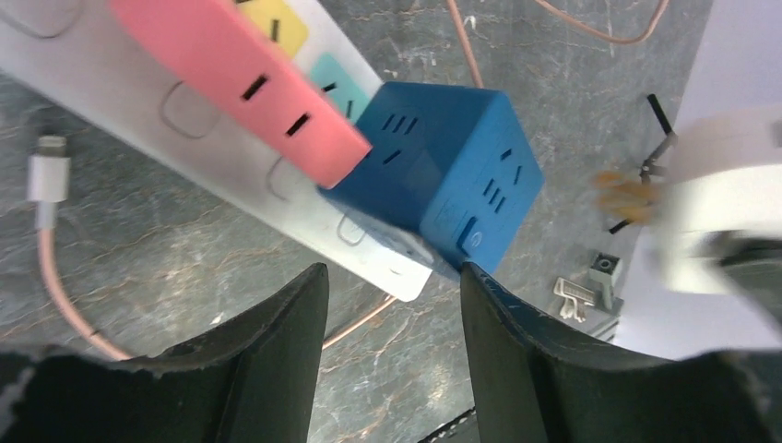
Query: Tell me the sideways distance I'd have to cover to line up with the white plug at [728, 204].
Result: Something like 77 millimeters right.
